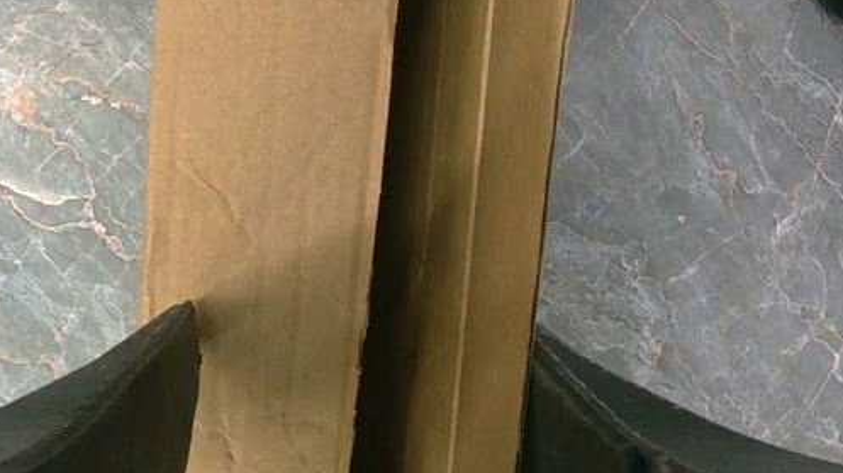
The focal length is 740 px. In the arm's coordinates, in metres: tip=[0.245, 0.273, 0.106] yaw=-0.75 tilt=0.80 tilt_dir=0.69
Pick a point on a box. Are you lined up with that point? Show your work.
Box: at (360, 38)
Where the gripper would land if lowered straight down: (339, 314)
Error right in the picture ≈ 0.004 m
Error up in the picture ≈ 0.056 m
Picture right, in the arm's axes = (cos(yaw), sin(yaw)) = (cos(-0.75), sin(-0.75)) = (0.732, -0.682)
Picture up, in the arm's axes = (-sin(yaw), cos(yaw)) = (0.682, 0.732)
Move = error right × picture right + error up × picture up = 0.004 × (0.732, -0.682) + 0.056 × (0.682, 0.732) = (0.041, 0.038) m
Target = tip + move = (0.245, 0.273) + (0.041, 0.038) = (0.286, 0.311) m
Length of the move = √(0.041² + 0.038²) = 0.056 m
Lined up (within 0.02 m)? 0.056 ≥ 0.02, so no
